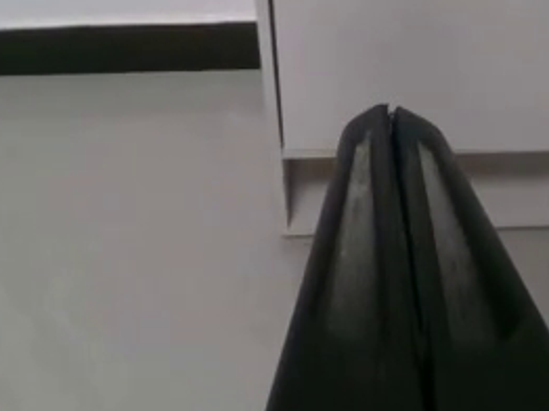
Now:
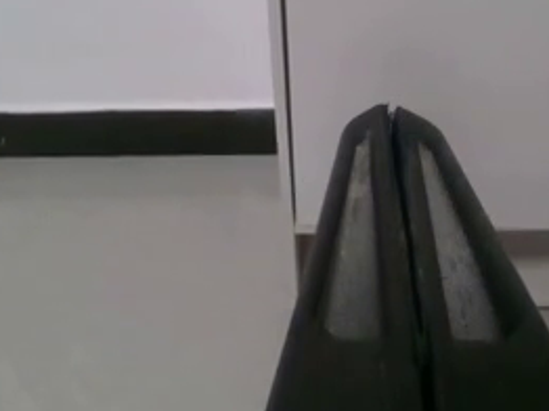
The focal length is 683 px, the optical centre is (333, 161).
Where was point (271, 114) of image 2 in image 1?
[253, 28]
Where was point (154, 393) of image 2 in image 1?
[142, 321]
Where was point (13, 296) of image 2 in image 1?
out of view
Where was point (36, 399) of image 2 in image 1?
[23, 329]
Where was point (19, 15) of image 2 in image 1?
out of view
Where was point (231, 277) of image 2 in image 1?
[218, 201]
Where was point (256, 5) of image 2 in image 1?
out of view
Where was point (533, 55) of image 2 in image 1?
out of view
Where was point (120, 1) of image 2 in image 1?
out of view
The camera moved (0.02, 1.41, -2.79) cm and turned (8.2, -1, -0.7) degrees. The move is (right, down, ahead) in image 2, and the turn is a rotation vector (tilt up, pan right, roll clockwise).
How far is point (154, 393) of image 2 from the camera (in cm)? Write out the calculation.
Same point in image 1: (142, 321)
Lens distortion: small
With the camera's turn undone = (142, 321) rotated by (-8.2, 1, 0.7) degrees = (144, 425)
Parallax in y = 425 - 393 = 32 px
Pixels from centre = 425 - 161 = 264 px
Depth = (focal length × move down - pixels from centre × move ahead) / parallax = (683 × 1.41 - 264 × (-2.79)) / 32 = (963.03 - (-736.56)) / 32 = 1699.59 / 32 = 53.1 cm
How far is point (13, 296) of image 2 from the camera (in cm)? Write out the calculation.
Same point in image 1: out of view, so can't triangulate
Depth by eye ≈ 59.7 cm
